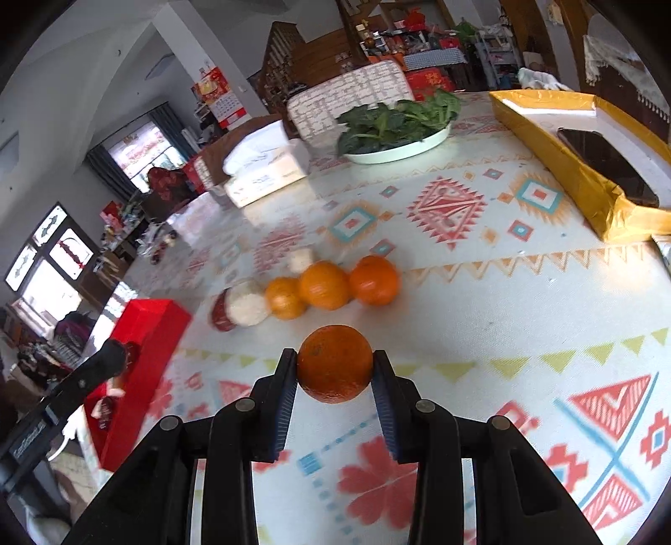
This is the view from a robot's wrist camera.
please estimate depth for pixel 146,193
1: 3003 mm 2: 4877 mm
1
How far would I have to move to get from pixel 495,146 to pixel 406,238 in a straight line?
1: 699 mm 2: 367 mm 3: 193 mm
3
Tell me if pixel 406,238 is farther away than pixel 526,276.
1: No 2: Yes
2
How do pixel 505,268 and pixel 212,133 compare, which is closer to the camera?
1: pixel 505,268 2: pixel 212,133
1
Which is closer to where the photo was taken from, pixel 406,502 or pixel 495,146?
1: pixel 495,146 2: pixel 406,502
2
